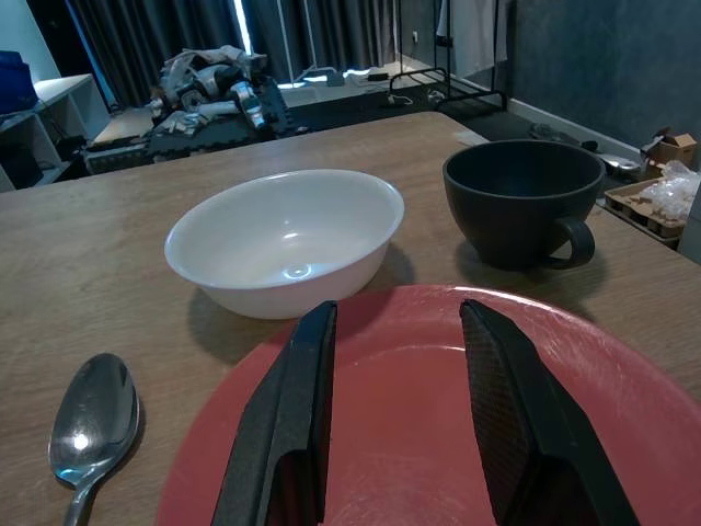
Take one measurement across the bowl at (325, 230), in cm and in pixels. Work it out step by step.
Real size ≈ 13.6 cm
Edges: (185, 278), (403, 205)
Size in the image = √((403 - 185)² + (278 - 205)²) = 230 px
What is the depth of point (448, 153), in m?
0.483
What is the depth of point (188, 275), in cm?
25.1
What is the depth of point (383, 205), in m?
0.302
